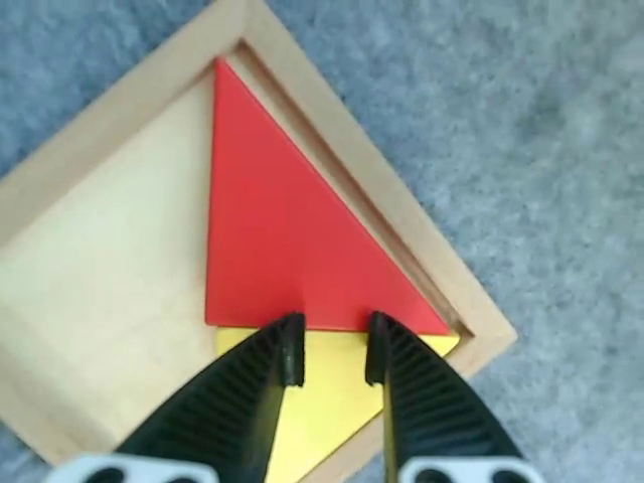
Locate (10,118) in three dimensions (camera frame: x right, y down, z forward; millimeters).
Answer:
(-82, -31, 115)

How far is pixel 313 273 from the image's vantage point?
0.405ft

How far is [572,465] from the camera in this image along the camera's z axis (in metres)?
0.148

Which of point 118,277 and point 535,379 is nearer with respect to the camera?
point 118,277

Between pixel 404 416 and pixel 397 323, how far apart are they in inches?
1.28

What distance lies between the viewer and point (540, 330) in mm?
140

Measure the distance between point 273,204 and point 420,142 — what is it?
4.5 cm

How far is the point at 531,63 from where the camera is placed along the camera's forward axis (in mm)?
128

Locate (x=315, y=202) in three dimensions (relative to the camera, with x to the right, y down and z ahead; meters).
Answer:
(-0.005, -0.010, 0.120)

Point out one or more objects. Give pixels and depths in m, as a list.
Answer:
- red triangle (283, 253): 0.122 m
- yellow triangle (322, 404): 0.126 m

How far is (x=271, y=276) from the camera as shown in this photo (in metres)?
0.122

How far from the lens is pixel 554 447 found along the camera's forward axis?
0.479 ft

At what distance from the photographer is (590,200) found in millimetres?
136

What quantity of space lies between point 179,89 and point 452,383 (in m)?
0.092

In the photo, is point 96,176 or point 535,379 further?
point 535,379

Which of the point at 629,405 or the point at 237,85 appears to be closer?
the point at 237,85

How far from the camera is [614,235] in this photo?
0.453 feet

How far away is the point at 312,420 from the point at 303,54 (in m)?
0.097
